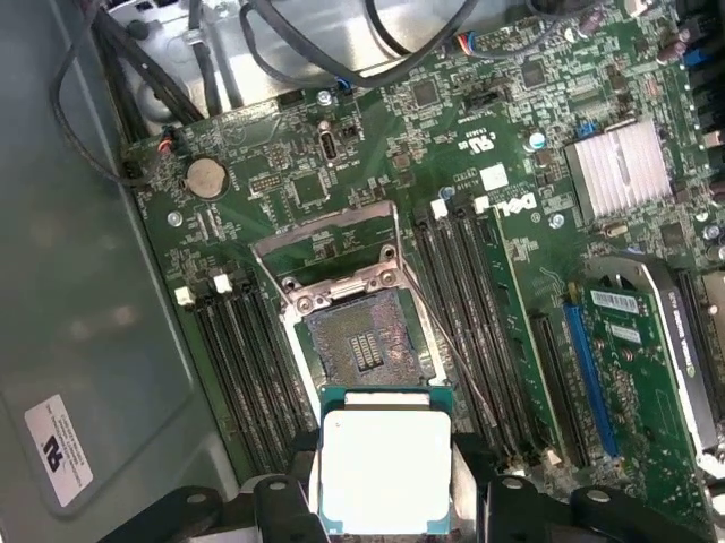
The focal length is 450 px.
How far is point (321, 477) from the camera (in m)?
0.141
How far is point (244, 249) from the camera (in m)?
0.241
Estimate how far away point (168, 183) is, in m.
0.236
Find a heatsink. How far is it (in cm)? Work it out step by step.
Pixel: (617, 169)
Endpoints: (574, 182), (663, 157)
Size in the image = √((663 − 574)² + (182 − 157)²) = 92 px
True size ≈ 4.8 cm
Distance from the camera = focal length × true size ÷ size in the image = 450 × 4.8 ÷ 92 = 23.5 cm
